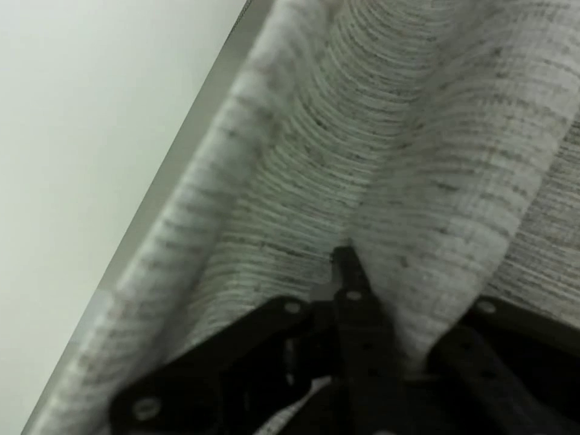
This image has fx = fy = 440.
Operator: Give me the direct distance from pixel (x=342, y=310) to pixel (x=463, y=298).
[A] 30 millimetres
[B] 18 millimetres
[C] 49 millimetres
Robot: [A] 30 millimetres
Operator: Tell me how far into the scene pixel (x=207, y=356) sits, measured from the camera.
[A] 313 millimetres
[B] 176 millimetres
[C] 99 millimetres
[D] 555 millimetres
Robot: [C] 99 millimetres
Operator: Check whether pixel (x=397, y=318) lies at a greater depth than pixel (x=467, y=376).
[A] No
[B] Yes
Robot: [B] Yes
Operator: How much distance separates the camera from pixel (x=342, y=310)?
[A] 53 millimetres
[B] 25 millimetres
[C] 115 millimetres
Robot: [C] 115 millimetres
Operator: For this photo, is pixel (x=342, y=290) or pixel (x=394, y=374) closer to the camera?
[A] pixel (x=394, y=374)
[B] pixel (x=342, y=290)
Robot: [A] pixel (x=394, y=374)
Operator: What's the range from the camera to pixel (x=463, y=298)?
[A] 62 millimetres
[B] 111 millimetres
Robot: [B] 111 millimetres
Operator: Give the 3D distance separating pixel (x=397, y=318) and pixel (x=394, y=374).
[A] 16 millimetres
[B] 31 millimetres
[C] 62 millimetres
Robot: [B] 31 millimetres
